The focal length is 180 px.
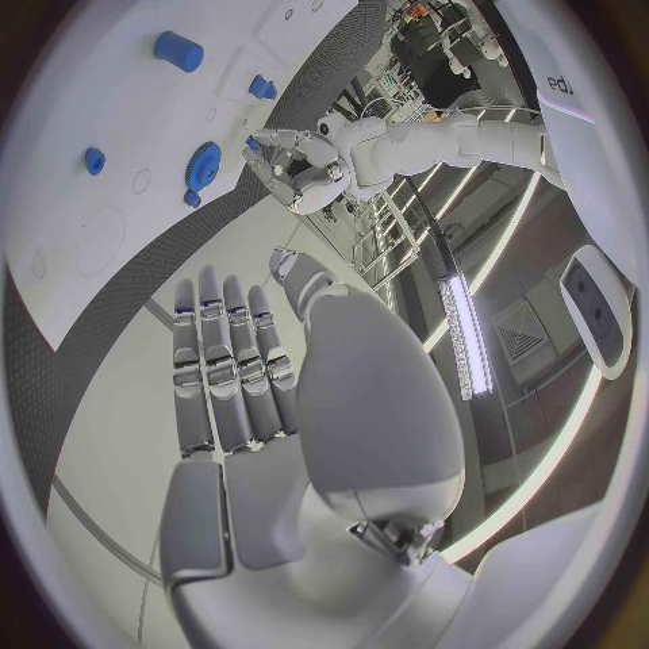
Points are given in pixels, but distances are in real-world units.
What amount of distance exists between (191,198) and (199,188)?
2.0cm

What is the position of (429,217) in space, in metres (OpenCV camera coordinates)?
(0.448, -0.345, 0.603)

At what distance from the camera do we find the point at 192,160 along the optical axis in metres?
0.16

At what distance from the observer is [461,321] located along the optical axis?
52.2cm

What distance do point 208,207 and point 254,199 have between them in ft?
0.92

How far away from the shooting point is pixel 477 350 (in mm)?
466

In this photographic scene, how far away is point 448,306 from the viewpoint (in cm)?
56.5

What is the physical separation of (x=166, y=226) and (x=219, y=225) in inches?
9.14

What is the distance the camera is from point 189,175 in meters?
0.17

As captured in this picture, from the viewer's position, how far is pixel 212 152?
17.2 centimetres

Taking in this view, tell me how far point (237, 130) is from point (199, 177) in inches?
3.35

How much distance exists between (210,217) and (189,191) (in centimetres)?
14.3

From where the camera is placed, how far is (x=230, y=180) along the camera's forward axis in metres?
0.29

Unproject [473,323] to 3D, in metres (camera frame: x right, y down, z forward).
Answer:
(0.530, -0.001, 0.484)

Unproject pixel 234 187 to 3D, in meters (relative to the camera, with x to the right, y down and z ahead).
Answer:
(-0.182, -0.241, 0.333)

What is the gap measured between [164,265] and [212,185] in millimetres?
144

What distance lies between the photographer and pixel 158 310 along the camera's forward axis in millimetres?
676

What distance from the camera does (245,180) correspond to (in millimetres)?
365
